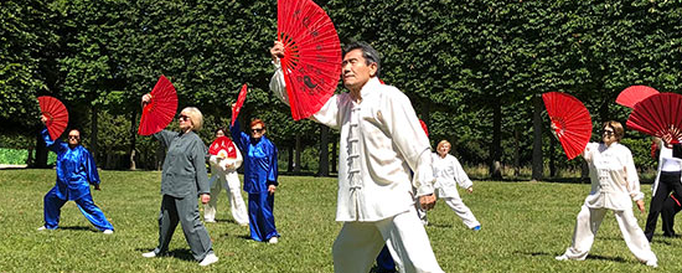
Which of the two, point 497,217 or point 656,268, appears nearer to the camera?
point 656,268

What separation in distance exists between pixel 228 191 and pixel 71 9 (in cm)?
2320

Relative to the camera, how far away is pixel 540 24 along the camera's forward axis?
92.5 ft

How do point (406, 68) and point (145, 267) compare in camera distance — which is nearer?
point (145, 267)

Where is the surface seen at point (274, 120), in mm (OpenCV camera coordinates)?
(-3723, -863, 49778)

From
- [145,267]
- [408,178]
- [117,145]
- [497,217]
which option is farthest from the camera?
[117,145]

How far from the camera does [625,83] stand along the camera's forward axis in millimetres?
27092

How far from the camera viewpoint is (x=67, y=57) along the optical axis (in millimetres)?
36022

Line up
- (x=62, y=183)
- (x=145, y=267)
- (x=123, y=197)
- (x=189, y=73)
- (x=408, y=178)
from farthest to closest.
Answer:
(x=189, y=73), (x=123, y=197), (x=62, y=183), (x=145, y=267), (x=408, y=178)

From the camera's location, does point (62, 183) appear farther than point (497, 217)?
No

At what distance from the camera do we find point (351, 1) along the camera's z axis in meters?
30.9

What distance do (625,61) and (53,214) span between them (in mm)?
19253

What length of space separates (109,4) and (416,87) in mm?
13496

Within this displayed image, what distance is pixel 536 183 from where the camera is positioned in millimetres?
26768

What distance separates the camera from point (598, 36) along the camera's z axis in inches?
1082

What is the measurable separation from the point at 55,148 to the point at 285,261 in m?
5.10

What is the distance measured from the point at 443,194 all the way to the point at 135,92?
22.3 m

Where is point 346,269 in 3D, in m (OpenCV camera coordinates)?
(0.04, 0.89, 5.90)

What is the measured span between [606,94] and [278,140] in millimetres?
28645

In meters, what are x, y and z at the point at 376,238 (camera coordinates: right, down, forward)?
(0.23, 0.67, 5.85)

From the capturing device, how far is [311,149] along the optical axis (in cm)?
7003

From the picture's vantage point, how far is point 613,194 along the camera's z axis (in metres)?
10.4

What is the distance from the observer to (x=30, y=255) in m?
10.3
